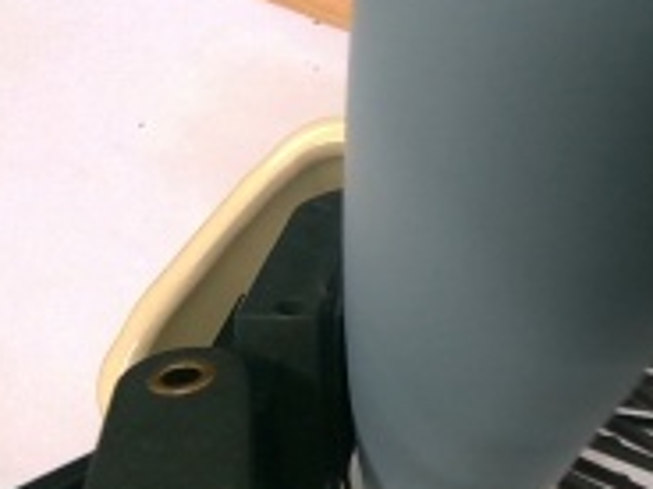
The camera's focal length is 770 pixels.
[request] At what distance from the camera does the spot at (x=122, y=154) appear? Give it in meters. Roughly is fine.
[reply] 0.33 m
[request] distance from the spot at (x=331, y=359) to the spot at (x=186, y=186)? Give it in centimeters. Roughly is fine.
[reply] 24 cm
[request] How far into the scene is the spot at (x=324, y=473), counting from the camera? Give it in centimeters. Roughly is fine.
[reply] 8 cm
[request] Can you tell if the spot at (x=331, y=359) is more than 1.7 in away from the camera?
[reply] yes
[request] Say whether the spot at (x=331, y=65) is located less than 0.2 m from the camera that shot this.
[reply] no
